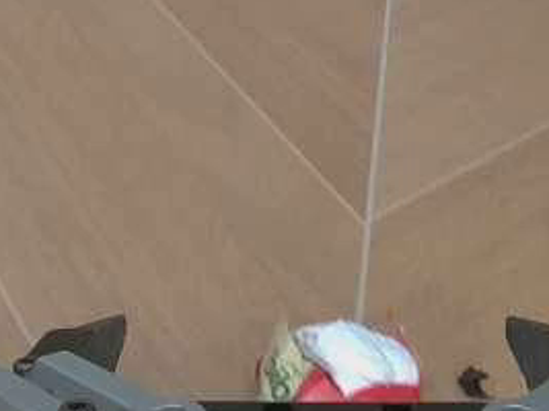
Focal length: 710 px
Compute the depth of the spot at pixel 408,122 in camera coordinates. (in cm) 31.3 cm
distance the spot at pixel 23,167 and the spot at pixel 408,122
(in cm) 16.2 cm
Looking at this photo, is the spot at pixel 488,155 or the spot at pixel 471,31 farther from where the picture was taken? the spot at pixel 471,31
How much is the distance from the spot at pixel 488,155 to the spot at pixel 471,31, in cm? 8.2 cm
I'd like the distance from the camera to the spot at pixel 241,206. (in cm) 28.1 cm
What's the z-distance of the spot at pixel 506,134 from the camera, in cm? 31.4 cm
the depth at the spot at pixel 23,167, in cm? 27.8 cm
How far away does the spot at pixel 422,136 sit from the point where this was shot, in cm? 30.9 cm
